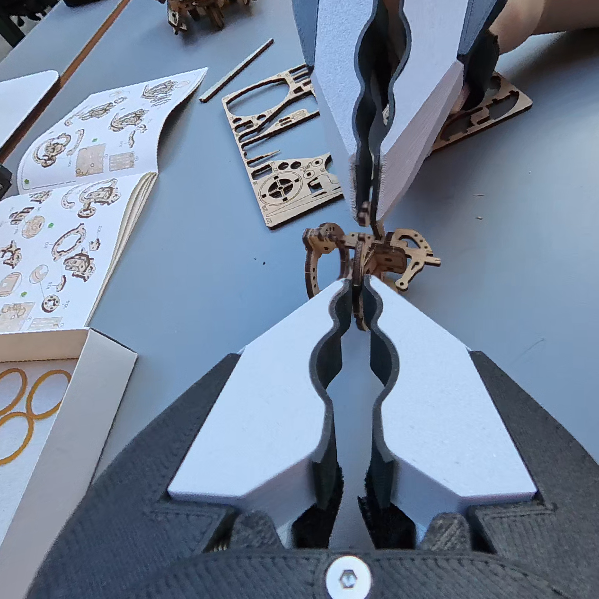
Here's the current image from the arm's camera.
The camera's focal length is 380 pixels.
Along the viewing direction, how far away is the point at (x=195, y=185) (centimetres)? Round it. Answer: The point at (x=195, y=185) sits about 30 cm away.
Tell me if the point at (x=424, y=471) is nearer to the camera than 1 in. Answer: no
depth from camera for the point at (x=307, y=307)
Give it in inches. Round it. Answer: 5 in or so.
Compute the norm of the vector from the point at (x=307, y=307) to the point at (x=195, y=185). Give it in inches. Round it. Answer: That's roughly 9 in.
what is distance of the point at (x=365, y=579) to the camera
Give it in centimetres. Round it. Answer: 5 cm from the camera.
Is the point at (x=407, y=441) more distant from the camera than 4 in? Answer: no
